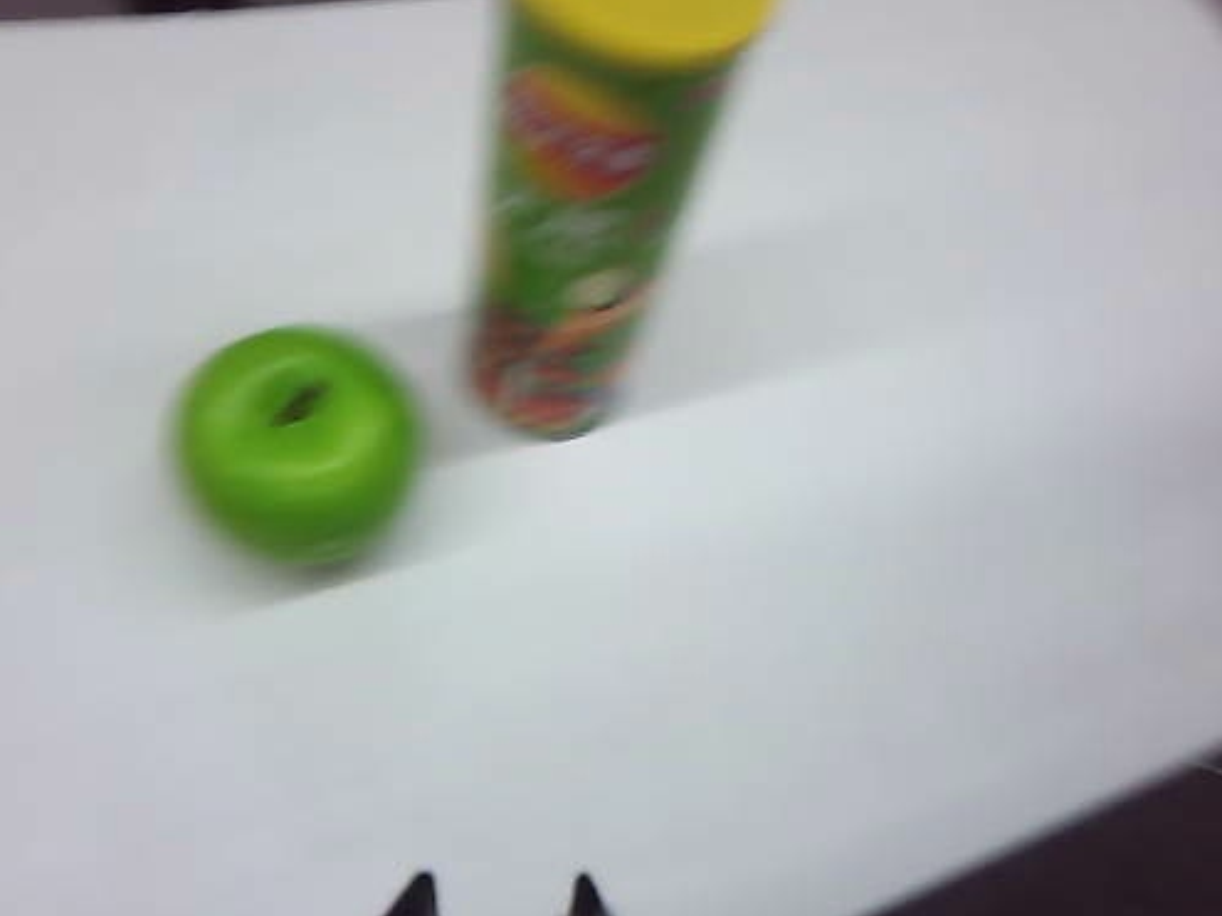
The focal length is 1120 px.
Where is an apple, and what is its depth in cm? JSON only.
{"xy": [297, 423], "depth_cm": 35.4}
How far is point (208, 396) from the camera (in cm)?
35.1
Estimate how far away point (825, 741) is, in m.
0.405
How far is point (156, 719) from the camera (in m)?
0.364
